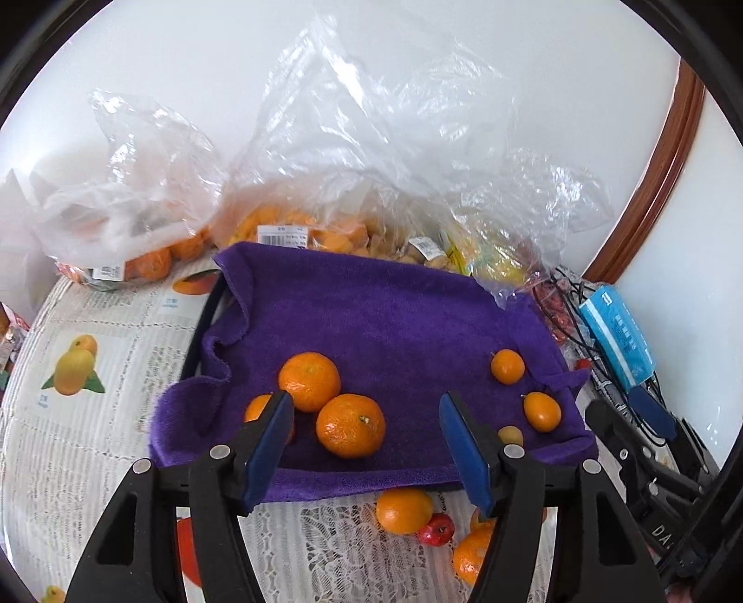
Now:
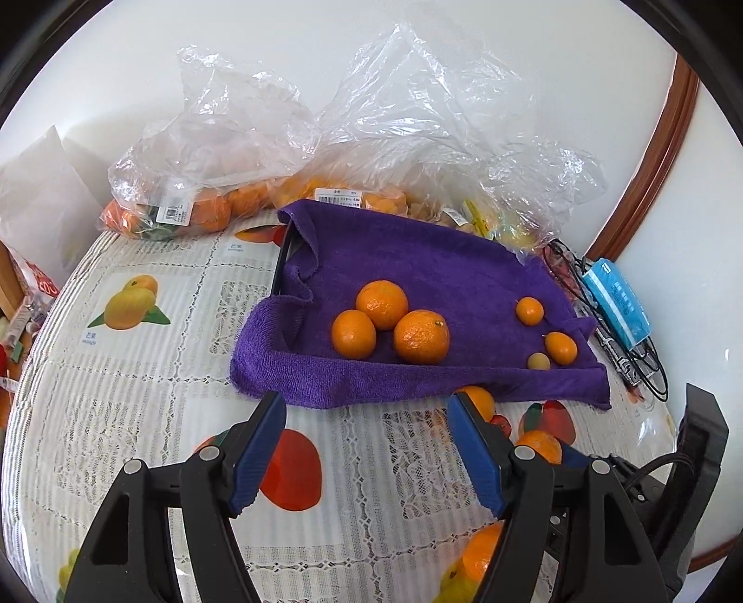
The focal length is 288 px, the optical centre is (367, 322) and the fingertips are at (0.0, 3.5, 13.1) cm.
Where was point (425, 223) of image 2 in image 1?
[384, 261]
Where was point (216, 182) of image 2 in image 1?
[141, 238]
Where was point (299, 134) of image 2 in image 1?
[208, 178]
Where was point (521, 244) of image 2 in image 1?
[501, 284]
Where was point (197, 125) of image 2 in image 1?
[112, 179]
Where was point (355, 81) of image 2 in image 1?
[275, 101]
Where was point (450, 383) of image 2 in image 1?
[375, 487]
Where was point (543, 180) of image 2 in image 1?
[526, 210]
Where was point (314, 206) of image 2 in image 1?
[252, 249]
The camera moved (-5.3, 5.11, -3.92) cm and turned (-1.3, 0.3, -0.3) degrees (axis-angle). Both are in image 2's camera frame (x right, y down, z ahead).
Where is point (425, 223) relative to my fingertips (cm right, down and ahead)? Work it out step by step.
Same point in image 1: (384, 261)
Lens distortion: too large to triangulate
Depth by eye ≈ 32.4 cm
Right of the camera ≈ 6.9 cm
Down from the camera ≈ -11.8 cm
Offset = (right, down, depth) - fingertips = (6.9, -11.8, 32.4) - (0.0, 3.5, 13.1) = (6.9, -15.3, 19.3) cm
Between the fingers? no
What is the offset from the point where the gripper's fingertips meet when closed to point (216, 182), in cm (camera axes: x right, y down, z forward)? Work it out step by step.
Same point in image 1: (141, 238)
Lens distortion: too large to triangulate
Depth by eye ≈ 19.8 cm
Right of the camera ≈ -12.8 cm
Down from the camera ≈ -11.9 cm
Offset = (right, down, depth) - fingertips = (-12.8, -11.9, 19.8) - (0.0, 3.5, 13.1) = (-12.8, -15.4, 6.7) cm
Between the fingers? no
